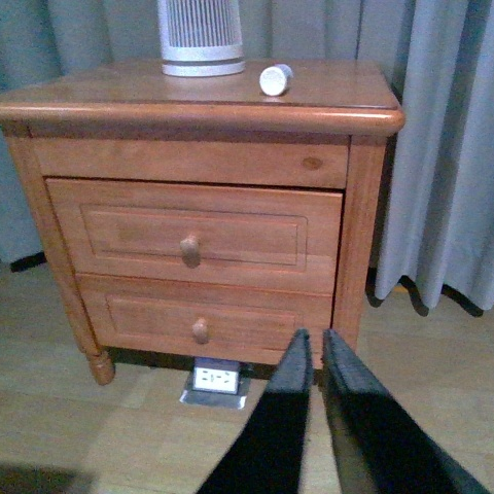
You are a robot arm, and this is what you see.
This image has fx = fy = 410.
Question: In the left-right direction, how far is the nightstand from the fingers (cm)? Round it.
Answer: 11 centimetres left.

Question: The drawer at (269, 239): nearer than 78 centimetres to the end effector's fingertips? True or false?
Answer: True.

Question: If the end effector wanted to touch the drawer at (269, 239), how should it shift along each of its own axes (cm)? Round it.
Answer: 2 centimetres left, 18 centimetres down, 39 centimetres forward.

